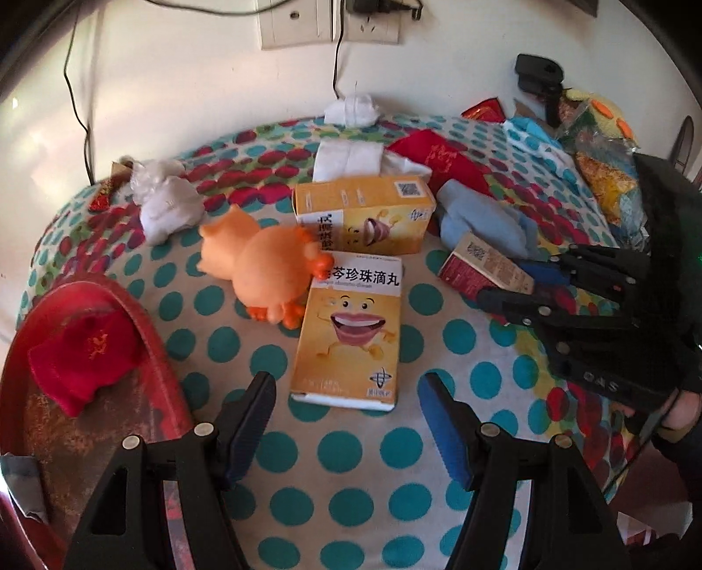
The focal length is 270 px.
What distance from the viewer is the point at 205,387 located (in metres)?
0.146

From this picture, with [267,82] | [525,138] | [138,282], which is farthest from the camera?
[525,138]

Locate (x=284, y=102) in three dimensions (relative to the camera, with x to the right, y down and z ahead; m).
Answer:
(-0.082, -0.261, 0.272)

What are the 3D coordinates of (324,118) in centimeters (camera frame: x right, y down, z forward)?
(-3.0, -25.0, 30.1)

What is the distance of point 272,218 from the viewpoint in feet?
0.697

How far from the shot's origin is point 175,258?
19.3 centimetres

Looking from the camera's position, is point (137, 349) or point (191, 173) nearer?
point (137, 349)

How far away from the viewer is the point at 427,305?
17.7 cm

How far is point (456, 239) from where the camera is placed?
173 mm

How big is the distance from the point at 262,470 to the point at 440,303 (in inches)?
6.11

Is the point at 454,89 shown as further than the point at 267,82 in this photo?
Yes

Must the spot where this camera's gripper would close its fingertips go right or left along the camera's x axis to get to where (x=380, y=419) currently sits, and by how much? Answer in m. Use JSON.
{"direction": "right", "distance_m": 0.019}

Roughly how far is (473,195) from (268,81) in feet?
0.919

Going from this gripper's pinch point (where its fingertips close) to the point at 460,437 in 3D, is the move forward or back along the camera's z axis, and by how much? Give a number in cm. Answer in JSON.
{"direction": "back", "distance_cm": 6.0}

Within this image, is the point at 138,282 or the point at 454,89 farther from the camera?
the point at 454,89

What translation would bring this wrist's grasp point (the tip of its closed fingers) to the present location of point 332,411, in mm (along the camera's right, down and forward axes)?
(-8, 26, 13)

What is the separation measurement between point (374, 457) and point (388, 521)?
0.042 m

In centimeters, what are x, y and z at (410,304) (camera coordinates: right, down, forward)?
(4.3, 0.1, 17.7)

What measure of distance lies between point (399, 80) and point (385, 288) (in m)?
0.330

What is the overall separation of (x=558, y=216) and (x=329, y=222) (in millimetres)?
275

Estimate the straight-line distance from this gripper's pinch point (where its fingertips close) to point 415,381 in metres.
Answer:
0.048

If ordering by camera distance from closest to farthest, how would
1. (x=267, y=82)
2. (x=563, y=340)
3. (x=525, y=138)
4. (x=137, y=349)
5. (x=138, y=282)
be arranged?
(x=563, y=340), (x=137, y=349), (x=138, y=282), (x=267, y=82), (x=525, y=138)

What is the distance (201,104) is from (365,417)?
0.380m

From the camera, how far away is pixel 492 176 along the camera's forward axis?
256 mm

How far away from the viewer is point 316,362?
12.7 centimetres

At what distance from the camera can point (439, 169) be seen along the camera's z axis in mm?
194

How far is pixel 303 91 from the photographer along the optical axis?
0.872ft
